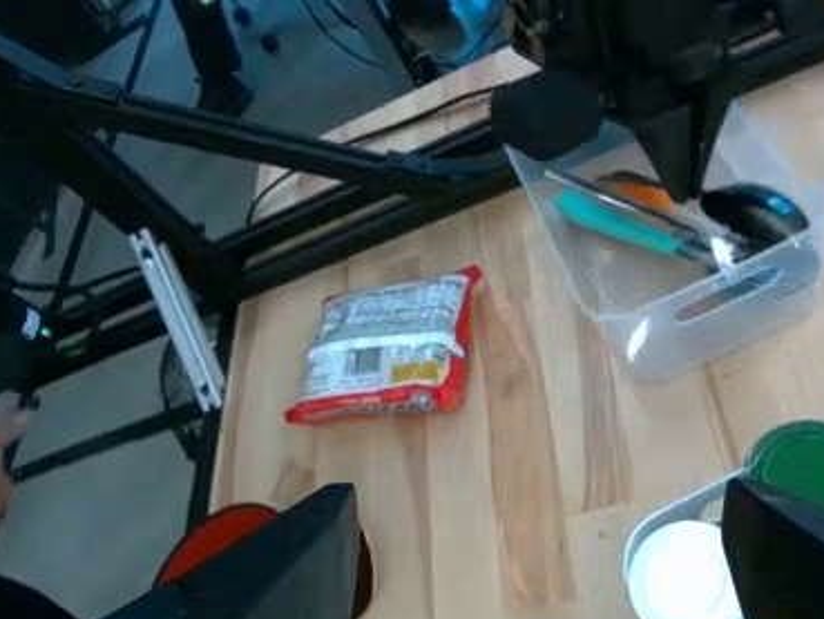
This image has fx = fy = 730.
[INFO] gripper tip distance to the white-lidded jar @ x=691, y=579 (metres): 0.17
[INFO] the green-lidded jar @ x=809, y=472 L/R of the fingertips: right
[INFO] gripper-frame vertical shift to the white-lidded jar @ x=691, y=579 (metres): 0.10 down
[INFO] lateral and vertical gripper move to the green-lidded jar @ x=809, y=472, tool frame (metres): 0.10 right; 0.06 down
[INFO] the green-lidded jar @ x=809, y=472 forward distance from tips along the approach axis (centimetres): 14
